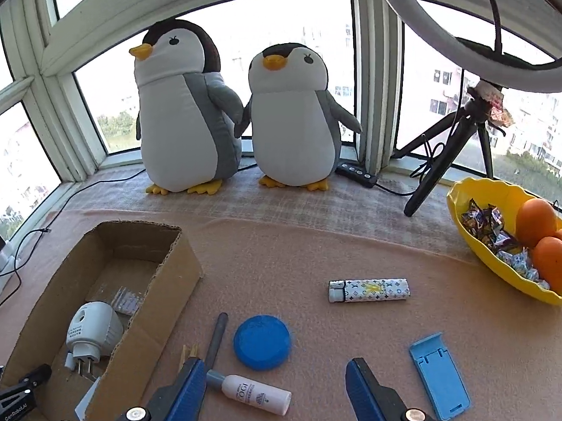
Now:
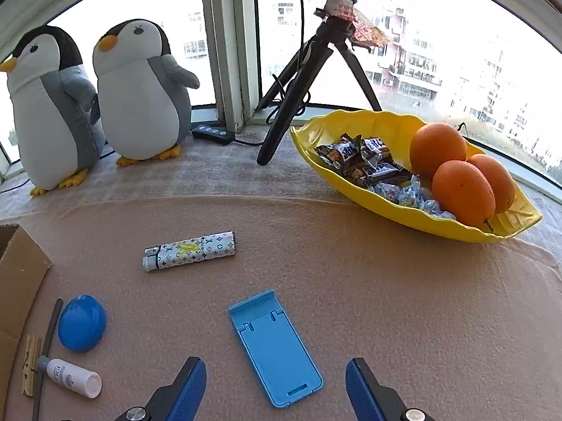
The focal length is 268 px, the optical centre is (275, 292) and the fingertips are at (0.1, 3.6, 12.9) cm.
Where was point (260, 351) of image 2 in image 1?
[432, 379]
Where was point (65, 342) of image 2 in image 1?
[244, 359]
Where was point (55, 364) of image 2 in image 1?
[237, 380]
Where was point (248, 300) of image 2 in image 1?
[425, 339]
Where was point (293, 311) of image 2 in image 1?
[451, 350]
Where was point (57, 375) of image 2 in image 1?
[243, 392]
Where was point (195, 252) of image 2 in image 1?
[379, 292]
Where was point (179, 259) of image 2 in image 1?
[364, 296]
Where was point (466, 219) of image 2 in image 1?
[556, 288]
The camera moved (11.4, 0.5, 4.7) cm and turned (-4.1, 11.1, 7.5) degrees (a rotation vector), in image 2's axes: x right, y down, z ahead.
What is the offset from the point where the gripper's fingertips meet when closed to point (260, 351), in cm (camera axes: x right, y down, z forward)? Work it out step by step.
In image 1: (432, 379)
Lens distortion: too large to triangulate
Estimated depth ≈ 17.4 cm
Right of the camera = (x - centre x) × depth / focal length = (260 - 275) × 17.4 / 268 = -1.0 cm
Down from the camera = (y - centre y) × depth / focal length = (351 - 292) × 17.4 / 268 = 3.8 cm
From the fingertips = (right, down, depth) - fingertips = (-1.0, 3.8, 17.4) - (0.1, 3.6, 12.9) = (-1.1, 0.2, 4.5) cm
Between the fingers? no
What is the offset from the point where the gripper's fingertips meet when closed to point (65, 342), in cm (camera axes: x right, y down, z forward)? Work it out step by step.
In image 1: (244, 359)
Lens distortion: too large to triangulate
Estimated depth ≈ 16.7 cm
Right of the camera ≈ -17.3 cm
Down from the camera ≈ 4.1 cm
From the fingertips = (right, down, depth) - fingertips = (-17.3, 4.1, 16.7) - (0.1, 3.6, 12.9) = (-17.4, 0.5, 3.8) cm
Between the fingers? no
